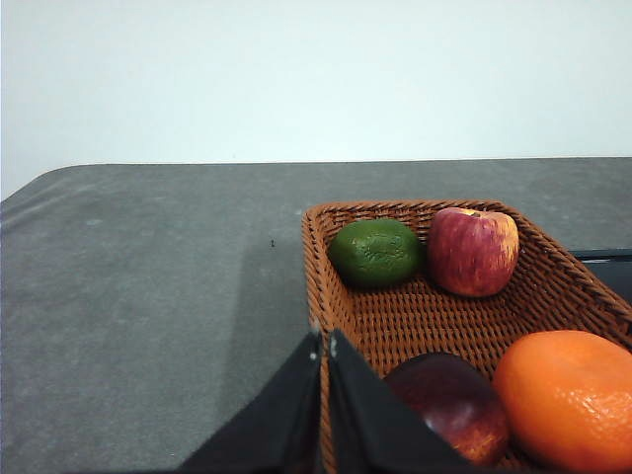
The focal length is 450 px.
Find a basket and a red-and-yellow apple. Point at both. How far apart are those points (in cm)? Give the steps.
Basket: pixel (398, 323), depth ≈ 34.2 cm
Red-and-yellow apple: pixel (472, 244), depth ≈ 34.0 cm
Gap across the image ≈ 8.2 cm
Depth gap = 34.2 - 34.0 = 0.2 cm
Distance = √(gap across the image² + depth gap²) = √(8.2² + 0.2²) = 8.2 cm
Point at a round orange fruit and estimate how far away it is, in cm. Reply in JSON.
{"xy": [563, 382], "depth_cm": 21.6}
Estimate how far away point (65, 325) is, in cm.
35.3
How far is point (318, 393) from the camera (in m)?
0.103
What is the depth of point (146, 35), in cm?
65.1
